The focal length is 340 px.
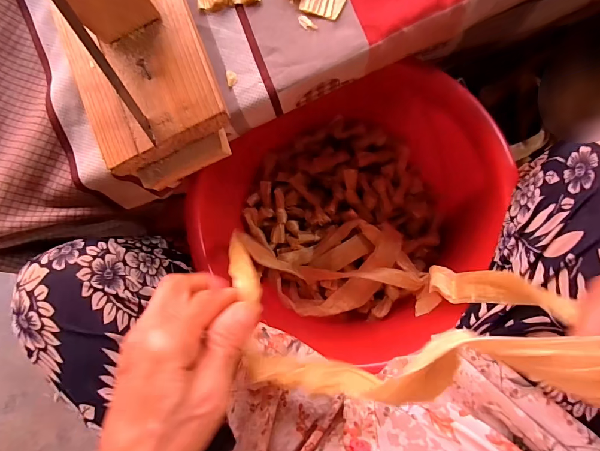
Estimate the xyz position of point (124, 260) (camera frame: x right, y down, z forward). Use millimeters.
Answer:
(-141, 28, 272)

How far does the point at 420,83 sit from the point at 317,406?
327 mm

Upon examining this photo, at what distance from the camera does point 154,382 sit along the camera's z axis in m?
0.168

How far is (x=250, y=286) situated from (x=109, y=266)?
0.371 ft

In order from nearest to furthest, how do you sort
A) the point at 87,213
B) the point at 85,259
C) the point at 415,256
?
the point at 85,259 → the point at 87,213 → the point at 415,256

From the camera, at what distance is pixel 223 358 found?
0.610ft

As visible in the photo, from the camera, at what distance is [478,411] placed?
0.258 m

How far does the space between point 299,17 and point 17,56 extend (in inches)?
9.17

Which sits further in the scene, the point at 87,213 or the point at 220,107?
the point at 87,213

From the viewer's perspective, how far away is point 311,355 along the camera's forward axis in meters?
0.319

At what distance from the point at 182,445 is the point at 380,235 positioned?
309 mm

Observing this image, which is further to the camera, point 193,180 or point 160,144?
point 193,180

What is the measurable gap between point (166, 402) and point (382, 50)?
0.268 metres

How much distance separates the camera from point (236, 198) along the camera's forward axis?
0.441m

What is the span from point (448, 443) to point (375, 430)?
48mm

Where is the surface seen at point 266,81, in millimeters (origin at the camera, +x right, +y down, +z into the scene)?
(-25, -108, 256)

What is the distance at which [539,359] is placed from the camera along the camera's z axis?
11.0 cm

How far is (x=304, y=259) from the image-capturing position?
1.474ft

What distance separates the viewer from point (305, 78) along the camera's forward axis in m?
0.256

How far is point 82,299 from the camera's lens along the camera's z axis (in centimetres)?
23.9

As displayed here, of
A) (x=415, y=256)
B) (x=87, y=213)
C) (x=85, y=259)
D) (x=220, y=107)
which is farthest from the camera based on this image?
(x=415, y=256)

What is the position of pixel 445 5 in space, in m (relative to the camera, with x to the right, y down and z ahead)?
(0.104, -0.157, 0.242)

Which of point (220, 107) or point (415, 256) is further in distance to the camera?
point (415, 256)
